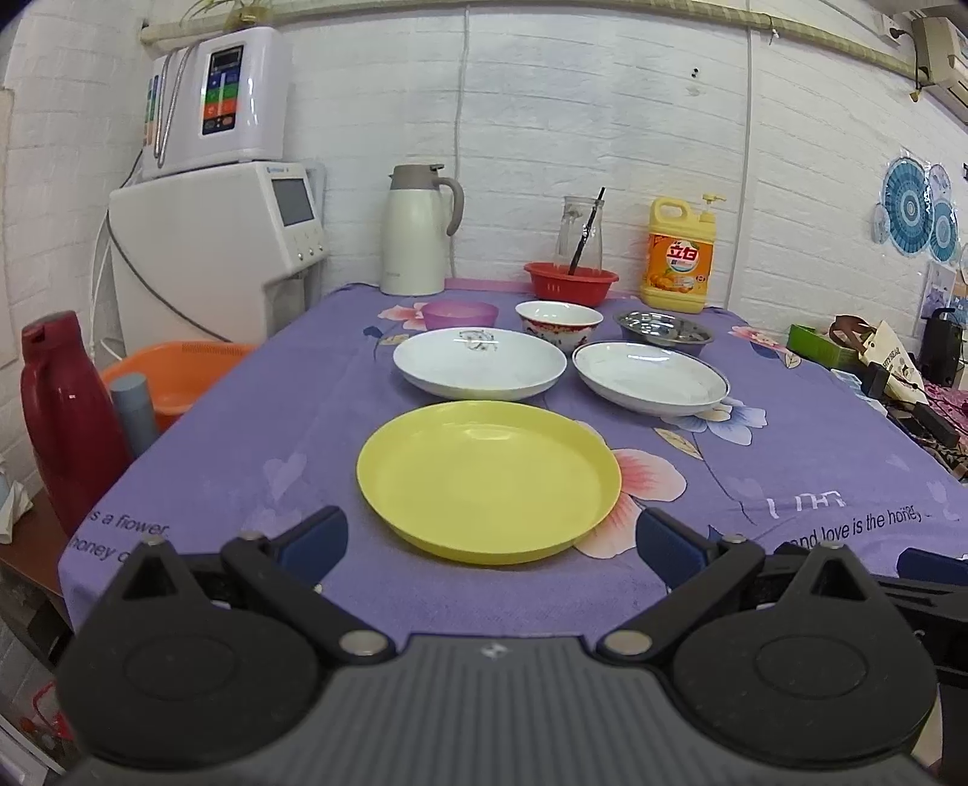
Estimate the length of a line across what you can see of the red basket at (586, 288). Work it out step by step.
Physical size ≈ 14.1 cm
Opposite edges: (531, 277), (607, 290)
Apparent size = sqrt((607 - 531)^2 + (290 - 277)^2) = 77 px
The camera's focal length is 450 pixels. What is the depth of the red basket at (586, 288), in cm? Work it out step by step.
Depth = focal length * physical size / apparent size = 450 * 14.1 / 77 = 82.4 cm
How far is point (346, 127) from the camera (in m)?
0.778
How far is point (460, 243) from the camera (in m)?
0.903
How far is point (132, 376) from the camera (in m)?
0.426
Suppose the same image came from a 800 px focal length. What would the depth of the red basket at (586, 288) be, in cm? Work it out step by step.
Depth = focal length * physical size / apparent size = 800 * 14.1 / 77 = 146.5 cm
